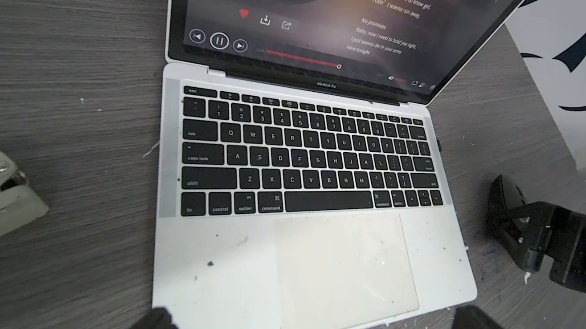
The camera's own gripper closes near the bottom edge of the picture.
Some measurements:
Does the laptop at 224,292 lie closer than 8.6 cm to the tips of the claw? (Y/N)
N

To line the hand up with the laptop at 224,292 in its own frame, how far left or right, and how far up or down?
6.0 cm to the left / 8.9 cm down

